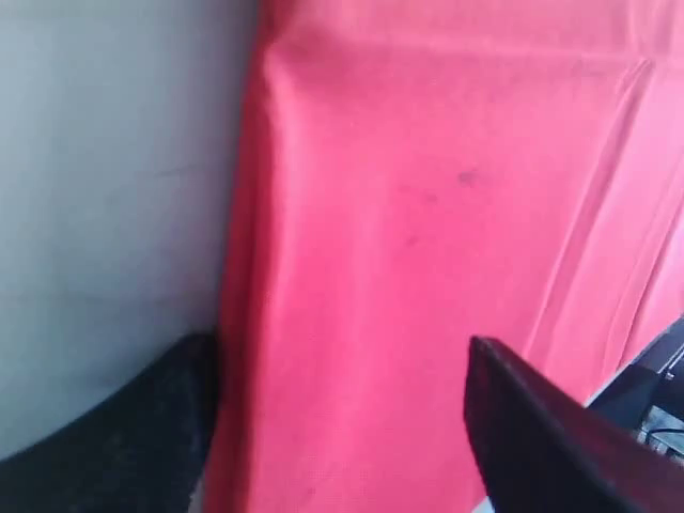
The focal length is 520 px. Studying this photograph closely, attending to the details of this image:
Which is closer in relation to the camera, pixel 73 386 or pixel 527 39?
pixel 73 386

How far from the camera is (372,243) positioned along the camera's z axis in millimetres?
150

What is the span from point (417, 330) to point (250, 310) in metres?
0.083

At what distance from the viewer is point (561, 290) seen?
0.279 m

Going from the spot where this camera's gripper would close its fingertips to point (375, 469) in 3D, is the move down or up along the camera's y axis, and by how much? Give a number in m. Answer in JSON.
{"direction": "down", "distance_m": 0.058}

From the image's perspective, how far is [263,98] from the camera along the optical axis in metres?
0.106

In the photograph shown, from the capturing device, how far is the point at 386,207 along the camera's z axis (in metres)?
0.149

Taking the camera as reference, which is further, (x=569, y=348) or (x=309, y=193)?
(x=569, y=348)

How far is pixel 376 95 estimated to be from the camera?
130mm

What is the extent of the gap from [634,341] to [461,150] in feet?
1.230

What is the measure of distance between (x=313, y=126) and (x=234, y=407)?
72 millimetres

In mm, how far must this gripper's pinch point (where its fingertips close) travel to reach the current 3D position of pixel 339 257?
33

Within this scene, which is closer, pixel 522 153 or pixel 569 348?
pixel 522 153

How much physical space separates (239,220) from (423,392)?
4.89 inches

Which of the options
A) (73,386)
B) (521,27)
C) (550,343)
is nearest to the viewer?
(73,386)

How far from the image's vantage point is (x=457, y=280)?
0.197 metres

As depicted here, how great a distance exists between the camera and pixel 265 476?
148 mm

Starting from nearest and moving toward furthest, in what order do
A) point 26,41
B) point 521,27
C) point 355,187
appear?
point 26,41 < point 355,187 < point 521,27

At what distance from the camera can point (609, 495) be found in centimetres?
6.2

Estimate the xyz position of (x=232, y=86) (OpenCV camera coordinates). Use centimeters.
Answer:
(-2.2, -3.0, 10.6)

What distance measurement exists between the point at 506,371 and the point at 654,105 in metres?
0.238

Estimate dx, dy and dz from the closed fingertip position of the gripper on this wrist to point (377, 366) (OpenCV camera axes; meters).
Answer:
(0.011, 0.013, 0.056)

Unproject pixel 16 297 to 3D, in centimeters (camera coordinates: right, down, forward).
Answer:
(-5.7, 1.1, 9.3)

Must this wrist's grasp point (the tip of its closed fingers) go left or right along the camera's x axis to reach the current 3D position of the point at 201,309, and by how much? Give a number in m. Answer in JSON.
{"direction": "left", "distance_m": 0.034}

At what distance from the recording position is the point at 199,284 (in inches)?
4.68

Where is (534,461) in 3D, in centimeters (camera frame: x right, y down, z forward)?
(3.1, 3.6, 8.4)

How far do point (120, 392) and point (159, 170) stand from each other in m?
0.041
